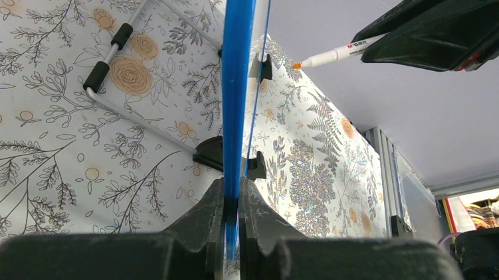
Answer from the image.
The white marker at pixel <352, 50> is positioned to the gripper's right.
Counting only the direction the gripper points, the white marker at pixel <352, 50> is ahead of the jaw tips by 0.117 metres.
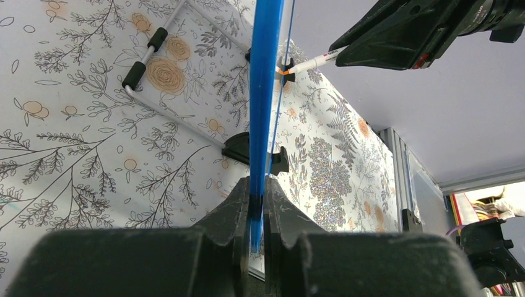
The marker at pixel <329, 57> is positioned to the gripper's right.
Counting only the direction the gripper points, the marker at pixel <329, 57> is ahead of the jaw tips by 0.168 metres.
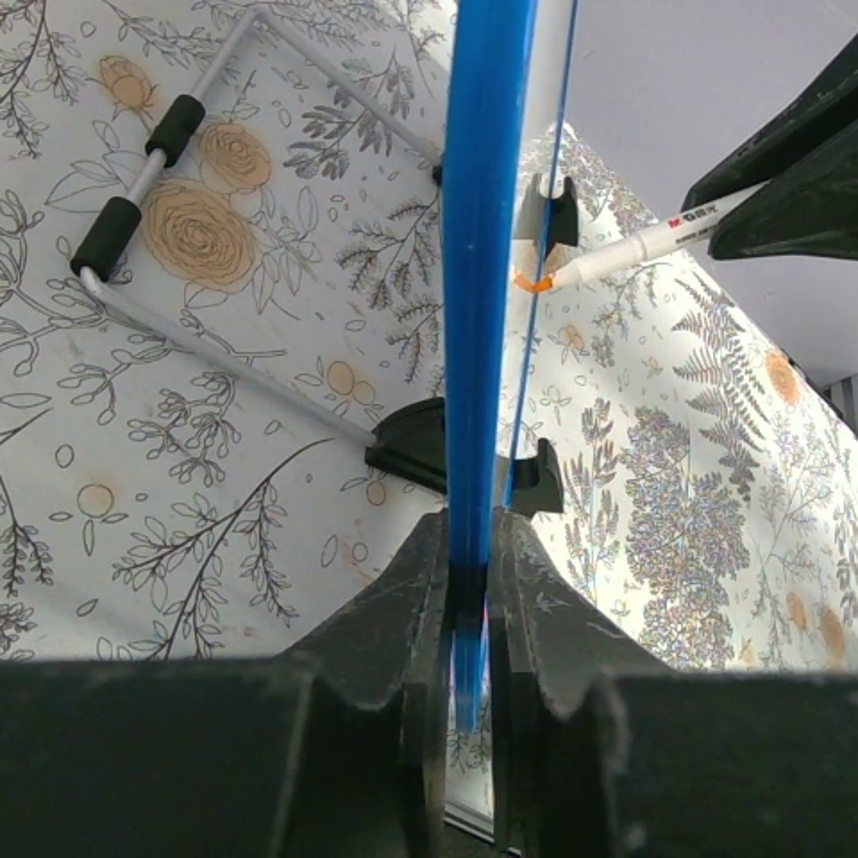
The white marker at pixel <689, 227> is positioned to the gripper's right.
Counting only the direction the gripper points, the white marker at pixel <689, 227> is ahead of the jaw tips by 0.110 metres.
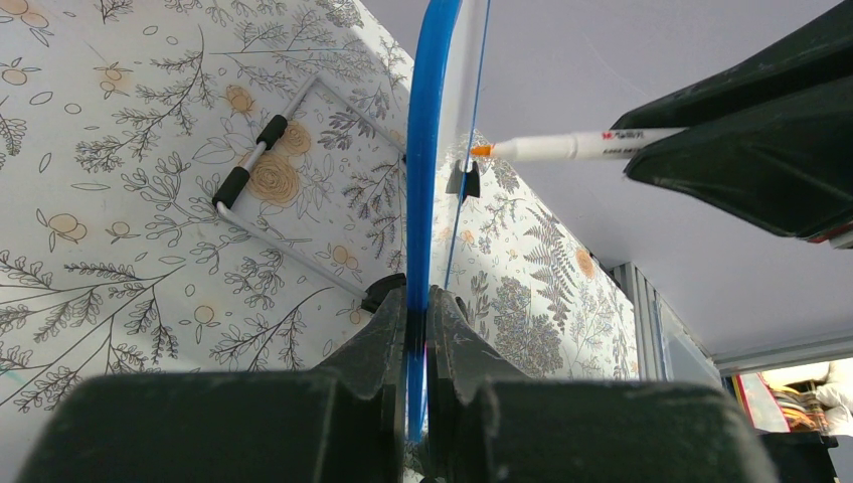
The marker at pixel <593, 145> is positioned to the gripper's right.
Counting only the direction the gripper points, the marker at pixel <593, 145> is ahead of the jaw tips by 0.038 metres.
